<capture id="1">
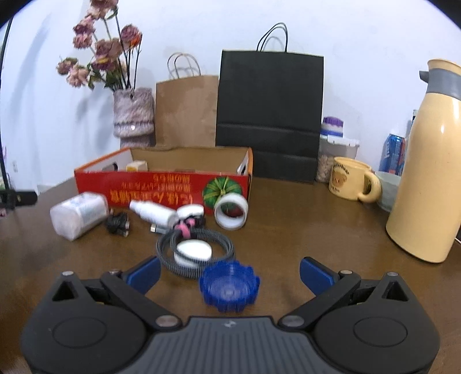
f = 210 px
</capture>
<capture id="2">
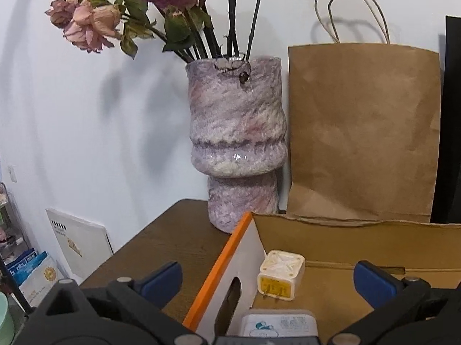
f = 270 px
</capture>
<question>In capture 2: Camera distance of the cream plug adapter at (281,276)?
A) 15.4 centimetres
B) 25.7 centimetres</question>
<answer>B</answer>
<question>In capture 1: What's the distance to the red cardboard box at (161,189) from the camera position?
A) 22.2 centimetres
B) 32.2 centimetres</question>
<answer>B</answer>
